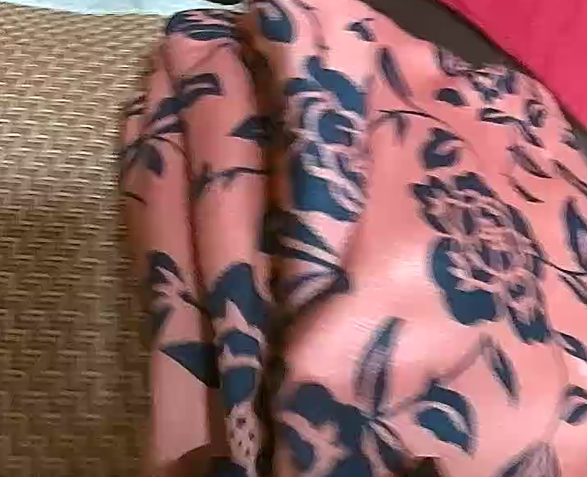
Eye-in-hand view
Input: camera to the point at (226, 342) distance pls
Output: The camera is separated from the point at (226, 342) by 11.1 cm.
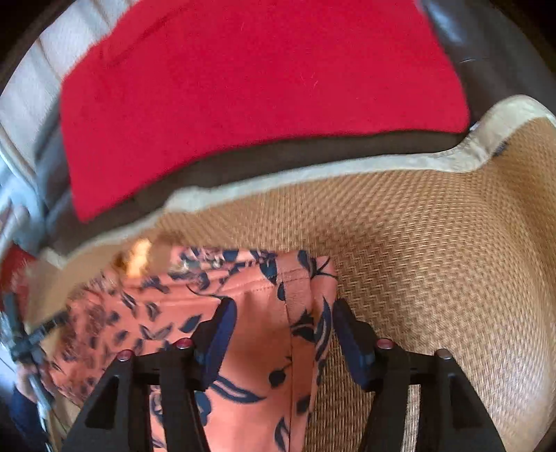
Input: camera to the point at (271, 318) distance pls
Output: The camera is separated from the point at (271, 318) by 15.0 cm.
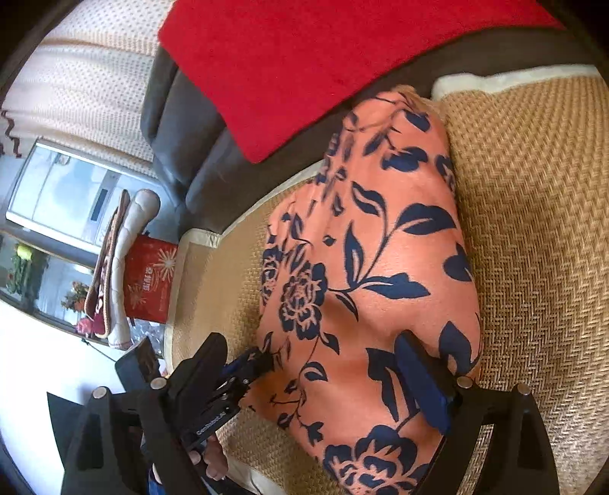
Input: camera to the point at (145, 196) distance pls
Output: The camera is separated from the point at (145, 196) by 60.8 cm.
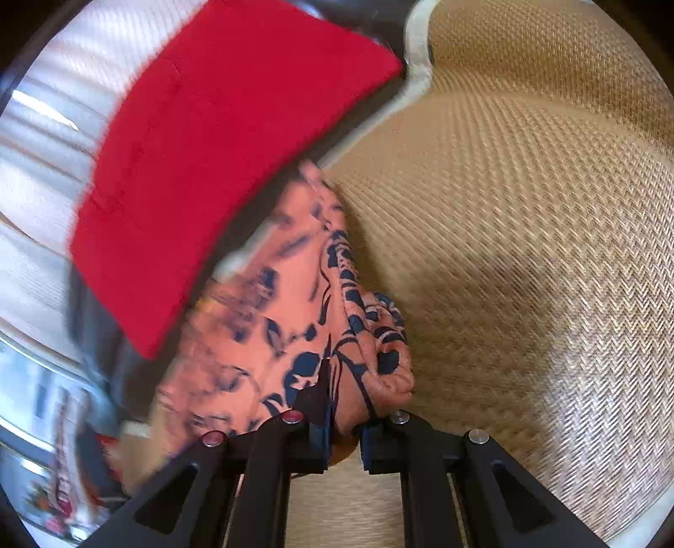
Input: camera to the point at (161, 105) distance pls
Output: The camera is separated from the point at (161, 105) by 30.7 cm.
